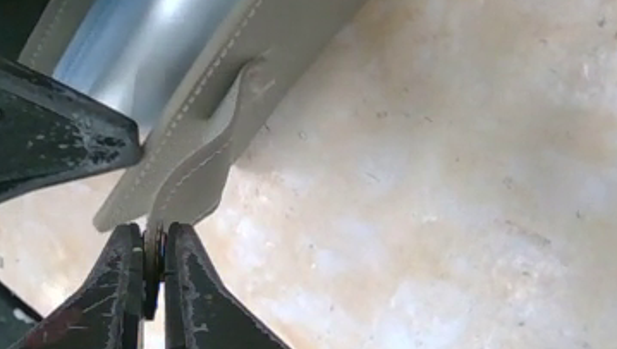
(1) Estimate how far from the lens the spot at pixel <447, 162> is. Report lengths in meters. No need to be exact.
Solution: The camera is 0.23 meters from the spot at pixel <447, 162>.
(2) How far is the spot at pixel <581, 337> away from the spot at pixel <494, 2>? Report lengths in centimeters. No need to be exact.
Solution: roughly 9 centimeters
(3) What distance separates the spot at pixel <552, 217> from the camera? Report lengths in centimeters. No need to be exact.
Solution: Somewhere near 22 centimeters.
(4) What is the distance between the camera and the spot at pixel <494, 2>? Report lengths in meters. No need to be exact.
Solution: It's roughly 0.21 meters from the lens.
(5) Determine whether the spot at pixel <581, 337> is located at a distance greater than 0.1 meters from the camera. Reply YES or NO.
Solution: YES
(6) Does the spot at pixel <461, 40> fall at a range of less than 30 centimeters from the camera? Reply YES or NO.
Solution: YES
